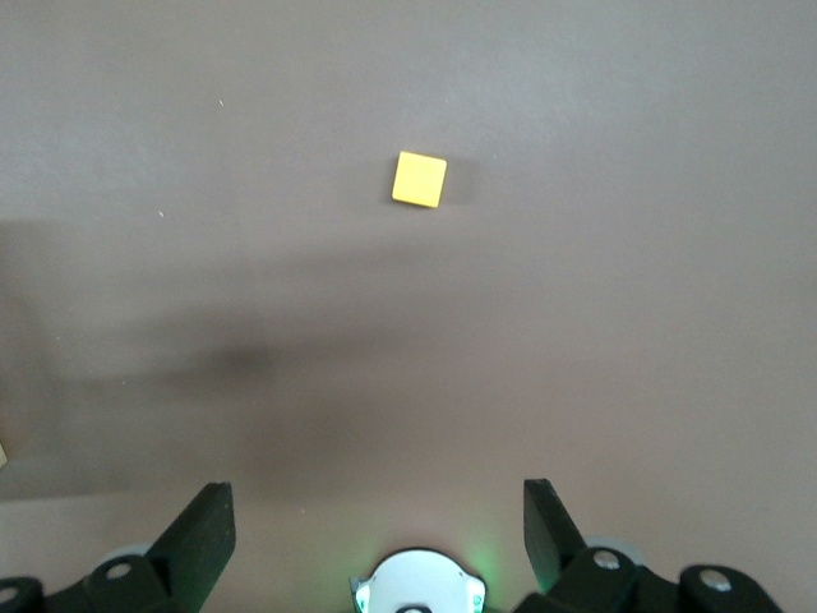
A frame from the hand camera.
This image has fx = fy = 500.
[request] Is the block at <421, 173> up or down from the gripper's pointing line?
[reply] up
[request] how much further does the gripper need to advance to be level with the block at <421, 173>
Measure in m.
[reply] 0.382 m
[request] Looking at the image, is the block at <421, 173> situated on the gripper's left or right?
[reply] right
